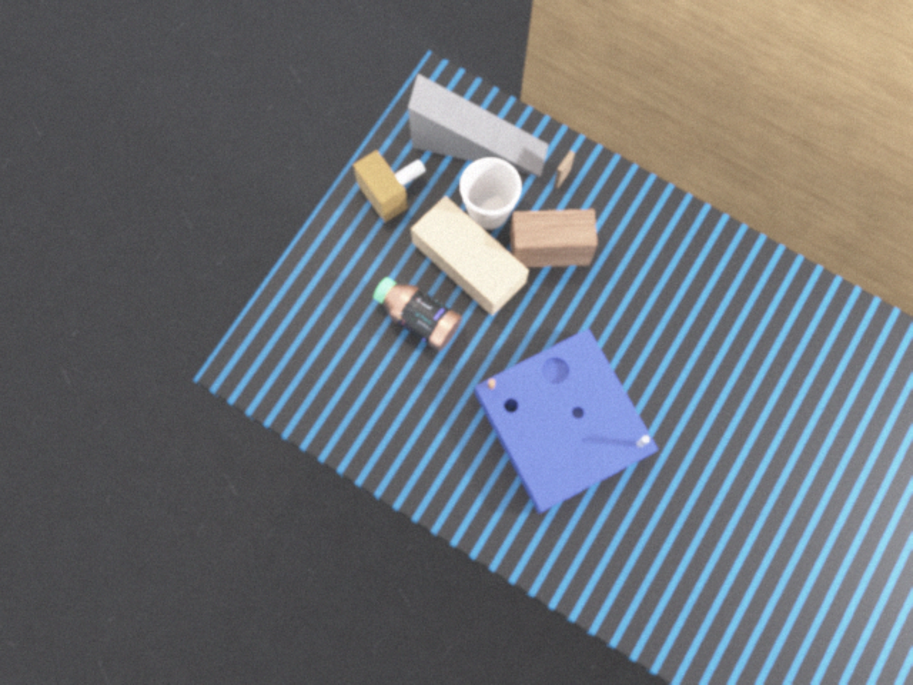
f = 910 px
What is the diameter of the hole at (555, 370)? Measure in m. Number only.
0.032
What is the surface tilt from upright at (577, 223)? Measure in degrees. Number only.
90
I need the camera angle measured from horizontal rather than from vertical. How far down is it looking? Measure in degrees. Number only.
75
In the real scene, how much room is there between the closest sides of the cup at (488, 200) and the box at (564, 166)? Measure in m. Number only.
0.058
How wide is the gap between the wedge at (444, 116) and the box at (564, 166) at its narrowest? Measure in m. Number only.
0.021
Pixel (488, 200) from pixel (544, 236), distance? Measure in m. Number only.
0.118
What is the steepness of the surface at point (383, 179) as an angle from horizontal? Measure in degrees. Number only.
0
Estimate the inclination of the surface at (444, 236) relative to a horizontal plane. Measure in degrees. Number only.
0
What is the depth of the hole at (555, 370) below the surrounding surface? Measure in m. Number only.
0.008
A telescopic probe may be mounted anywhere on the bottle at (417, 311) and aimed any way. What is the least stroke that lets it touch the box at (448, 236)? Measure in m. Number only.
0.034
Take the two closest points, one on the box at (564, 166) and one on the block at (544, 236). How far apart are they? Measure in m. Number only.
0.060
